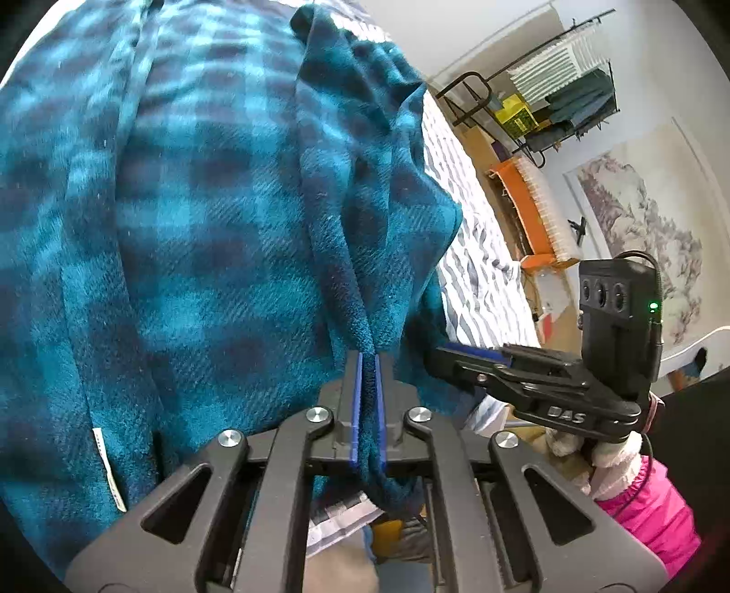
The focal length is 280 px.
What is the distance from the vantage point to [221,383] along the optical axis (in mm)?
109

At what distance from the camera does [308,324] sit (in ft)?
0.480

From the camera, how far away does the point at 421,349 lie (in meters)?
0.193

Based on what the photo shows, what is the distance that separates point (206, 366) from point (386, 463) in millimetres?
87

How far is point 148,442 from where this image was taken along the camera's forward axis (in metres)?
0.072

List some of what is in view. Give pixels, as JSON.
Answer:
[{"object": "white care label", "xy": [108, 470]}, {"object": "wall painting", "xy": [649, 229]}, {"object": "clothes rack", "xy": [566, 87]}]

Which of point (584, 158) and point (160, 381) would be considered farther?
point (584, 158)

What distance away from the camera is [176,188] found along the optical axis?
4.51 inches

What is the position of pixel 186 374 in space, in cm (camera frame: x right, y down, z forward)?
(-7.7, 3.6, 10.0)

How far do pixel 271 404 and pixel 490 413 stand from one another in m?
0.217

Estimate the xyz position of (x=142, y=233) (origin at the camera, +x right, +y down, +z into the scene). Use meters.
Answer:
(-0.103, -0.026, 0.098)

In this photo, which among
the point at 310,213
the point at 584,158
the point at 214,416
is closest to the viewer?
the point at 214,416

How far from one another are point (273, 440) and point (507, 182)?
74.32 inches

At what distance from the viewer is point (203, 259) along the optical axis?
0.386 ft

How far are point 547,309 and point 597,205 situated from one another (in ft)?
6.208

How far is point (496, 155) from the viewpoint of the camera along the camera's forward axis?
163.4 cm

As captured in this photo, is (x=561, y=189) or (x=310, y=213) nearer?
(x=310, y=213)

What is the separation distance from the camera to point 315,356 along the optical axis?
144mm
